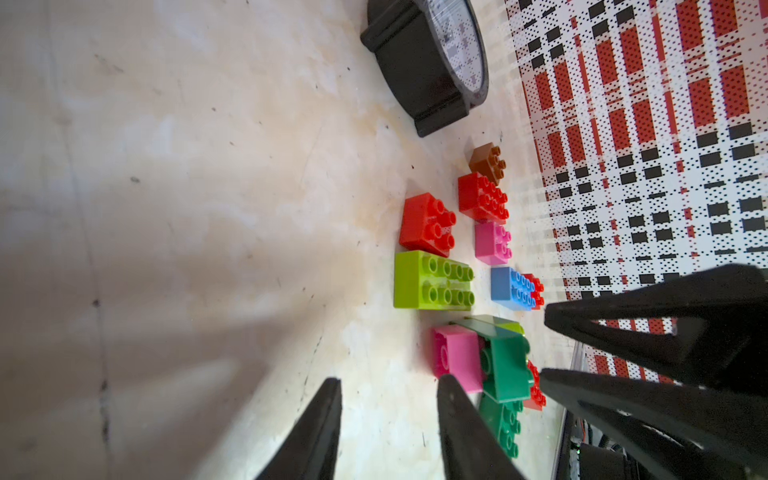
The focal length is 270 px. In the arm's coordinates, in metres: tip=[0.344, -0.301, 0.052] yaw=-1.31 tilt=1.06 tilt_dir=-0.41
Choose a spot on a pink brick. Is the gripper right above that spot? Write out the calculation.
Pink brick: pixel (492, 237)
Going straight down, the gripper lands at: (321, 375)
Error right in the image ≈ 0.167 m
Error up in the image ≈ 0.092 m
Image right, in the arm's axes = (cos(yaw), sin(yaw)) = (cos(-1.31), sin(-1.31)) = (0.258, -0.966)
Image up, in the arm's axes = (-sin(yaw), cos(yaw)) = (0.966, 0.258)
Move = error right × image right + error up × image up = 0.167 × (0.258, -0.966) + 0.092 × (0.966, 0.258) = (0.132, -0.138) m
New position = tip + move = (0.344, -0.301) + (0.132, -0.138) = (0.476, -0.439) m
Distance to move = √(0.132² + (-0.138)²) = 0.191 m
Lined up (within 0.02 m)? 0.191 ≥ 0.02, so no
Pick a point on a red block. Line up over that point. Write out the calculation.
Red block: pixel (428, 221)
Going straight down, the gripper lands at: (321, 375)
Error right in the image ≈ 0.058 m
Error up in the image ≈ 0.079 m
Image right, in the arm's axes = (cos(yaw), sin(yaw)) = (cos(-1.31), sin(-1.31)) = (0.258, -0.966)
Image up, in the arm's axes = (-sin(yaw), cos(yaw)) = (0.966, 0.258)
Move = error right × image right + error up × image up = 0.058 × (0.258, -0.966) + 0.079 × (0.966, 0.258) = (0.091, -0.036) m
New position = tip + move = (0.344, -0.301) + (0.091, -0.036) = (0.435, -0.337) m
Distance to move = √(0.091² + (-0.036)²) = 0.098 m
Lined up before moving (within 0.02 m)? 0.098 ≥ 0.02, so no
